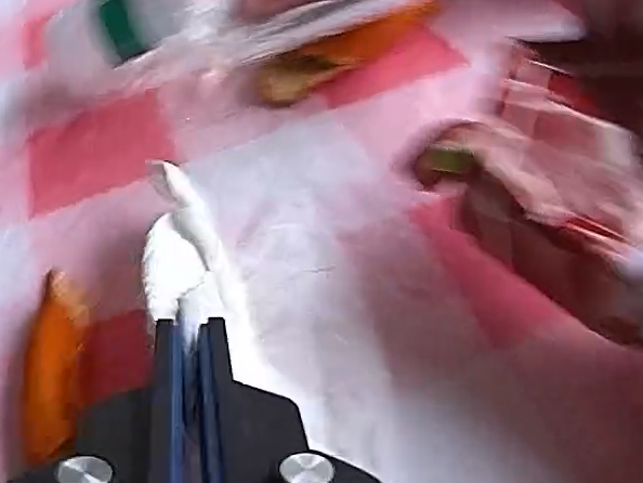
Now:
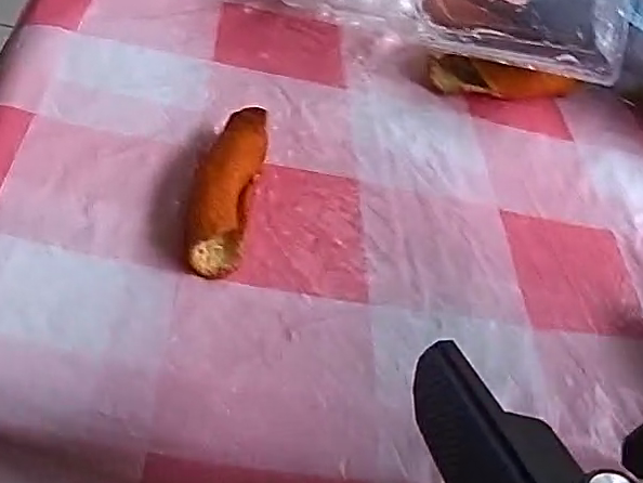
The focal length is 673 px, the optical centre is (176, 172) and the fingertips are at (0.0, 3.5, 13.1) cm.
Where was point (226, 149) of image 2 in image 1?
[35, 342]
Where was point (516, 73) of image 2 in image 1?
[358, 31]
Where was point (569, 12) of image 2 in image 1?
out of view
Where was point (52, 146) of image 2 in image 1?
out of view
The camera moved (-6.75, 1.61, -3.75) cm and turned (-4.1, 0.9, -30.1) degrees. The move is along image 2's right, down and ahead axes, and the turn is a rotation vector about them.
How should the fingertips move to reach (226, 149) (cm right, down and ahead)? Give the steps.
In image 1: (35, 342)
Lens distortion: small
Without the rotation = (35, 342) rotated by (4.1, -0.9, 30.1) degrees = (-28, 199)
Disparity in x = -28 - 226 = -254 px
Pixels from centre = -28 - 176 = -204 px
Depth = (focal length · move right - pixels from centre · move ahead) / disparity = (673 · (-6.75) - (-204) · (-3.75)) / (-254) = (-4542.75 - 765) / (-254) = -5307.75 / (-254) = 20.9 cm
Right of the camera = (x - centre x) · depth / focal length = (226 - 176) · 20.9 / 673 = 1.6 cm
Down from the camera = (y - centre y) · depth / focal length = (149 - 172) · 20.9 / 673 = -0.7 cm
From the fingertips = (right, down, depth) - fingertips = (1.6, -0.7, 20.9) - (0.0, 3.5, 13.1) = (1.6, -4.2, 7.8) cm
Would the fingertips close on that exact spot? no
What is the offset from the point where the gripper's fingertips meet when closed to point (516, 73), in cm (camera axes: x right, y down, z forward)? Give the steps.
In image 1: (358, 31)
Lens distortion: too large to triangulate
Estimated depth ≈ 27.6 cm
Right of the camera ≈ 15.5 cm
Down from the camera ≈ -4.5 cm
From the fingertips = (right, down, depth) - fingertips = (15.5, -4.5, 27.6) - (0.0, 3.5, 13.1) = (15.5, -8.0, 14.5) cm
Would the fingertips close on that exact spot? no
